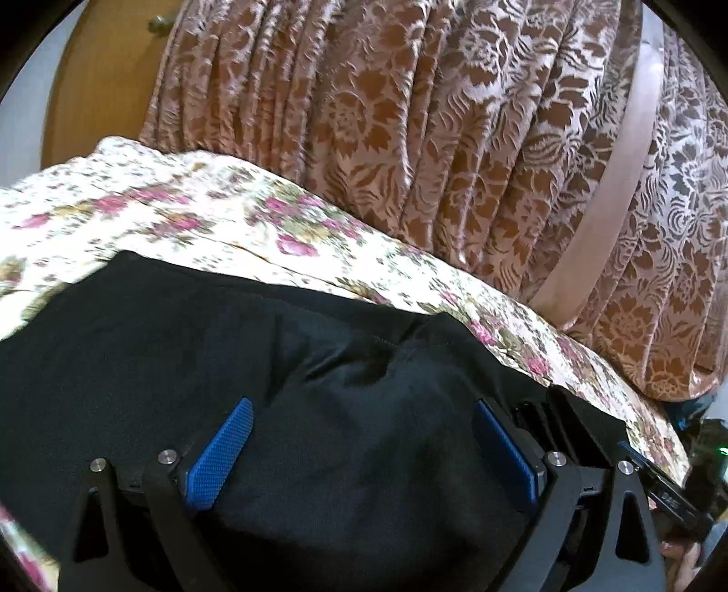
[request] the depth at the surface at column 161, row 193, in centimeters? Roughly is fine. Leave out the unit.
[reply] 30
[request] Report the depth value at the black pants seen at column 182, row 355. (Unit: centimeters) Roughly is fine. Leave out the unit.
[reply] 13
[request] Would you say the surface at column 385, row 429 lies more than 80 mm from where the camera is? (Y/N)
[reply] Y
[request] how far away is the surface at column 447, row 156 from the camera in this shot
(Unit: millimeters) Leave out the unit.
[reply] 420
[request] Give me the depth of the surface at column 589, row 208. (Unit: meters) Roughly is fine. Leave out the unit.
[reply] 0.38
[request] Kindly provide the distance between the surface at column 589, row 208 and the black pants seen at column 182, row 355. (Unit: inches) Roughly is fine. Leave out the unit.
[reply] 26
